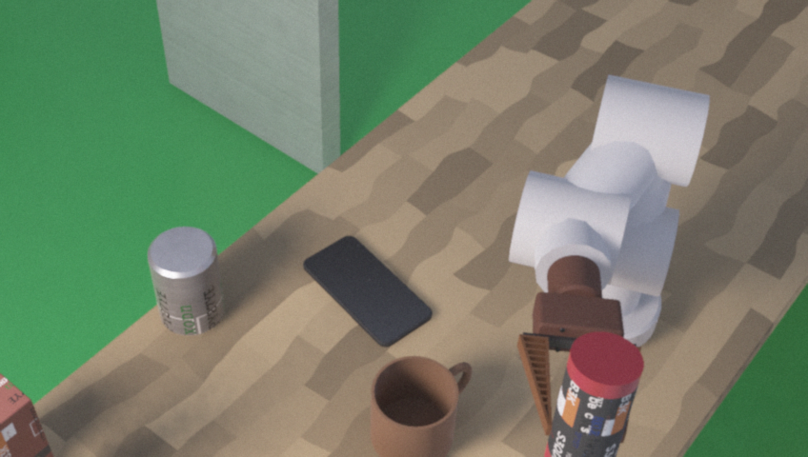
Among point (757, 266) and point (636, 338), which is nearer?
point (636, 338)

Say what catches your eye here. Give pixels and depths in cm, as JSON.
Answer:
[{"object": "mug", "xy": [415, 405], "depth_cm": 119.4}]

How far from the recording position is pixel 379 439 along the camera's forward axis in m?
1.132

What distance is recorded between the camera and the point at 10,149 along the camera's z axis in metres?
2.451

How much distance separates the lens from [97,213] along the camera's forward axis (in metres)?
2.329

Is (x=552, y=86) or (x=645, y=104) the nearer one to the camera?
(x=645, y=104)

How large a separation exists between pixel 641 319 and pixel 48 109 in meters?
1.732

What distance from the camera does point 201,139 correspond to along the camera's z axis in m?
2.491

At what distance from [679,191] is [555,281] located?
1.472 ft

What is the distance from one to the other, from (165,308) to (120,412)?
4.79 inches

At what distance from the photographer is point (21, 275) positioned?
2.211 metres

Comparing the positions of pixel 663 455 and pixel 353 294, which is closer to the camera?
pixel 663 455

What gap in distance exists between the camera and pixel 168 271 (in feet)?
3.841

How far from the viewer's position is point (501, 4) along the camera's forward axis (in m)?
2.868

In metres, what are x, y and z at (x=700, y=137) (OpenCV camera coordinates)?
(0.297, -0.091, 1.104)

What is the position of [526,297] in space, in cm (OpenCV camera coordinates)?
(14.5, 8.2, 130.4)

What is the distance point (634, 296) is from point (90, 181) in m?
1.507

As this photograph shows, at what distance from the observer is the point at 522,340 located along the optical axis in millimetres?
994
